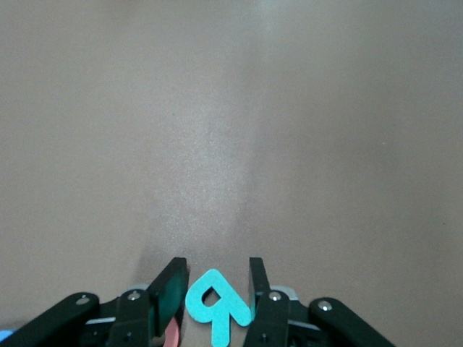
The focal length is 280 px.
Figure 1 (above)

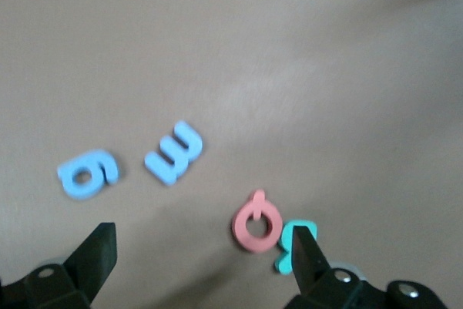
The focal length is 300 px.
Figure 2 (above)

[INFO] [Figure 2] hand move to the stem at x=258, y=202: right: 34 mm, up: 9 mm and forward: 35 mm
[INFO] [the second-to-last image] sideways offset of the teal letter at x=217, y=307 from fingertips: right: 2 mm
